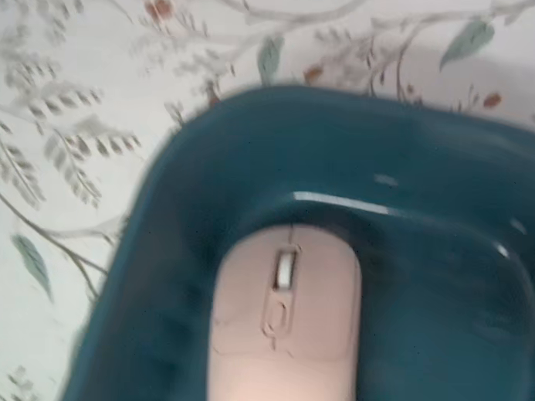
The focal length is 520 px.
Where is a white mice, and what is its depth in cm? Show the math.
Position in the image: (286, 308)
Opposite edges: (208, 383), (354, 383)
Size in the image = 354 − 208 = 146 px
True size ≈ 5.5 cm
Distance = focal length × true size / size in the image = 520 × 5.5 / 146 = 19.6 cm
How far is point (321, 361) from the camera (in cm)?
19.5
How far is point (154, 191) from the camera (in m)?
0.185
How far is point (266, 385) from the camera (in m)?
0.190
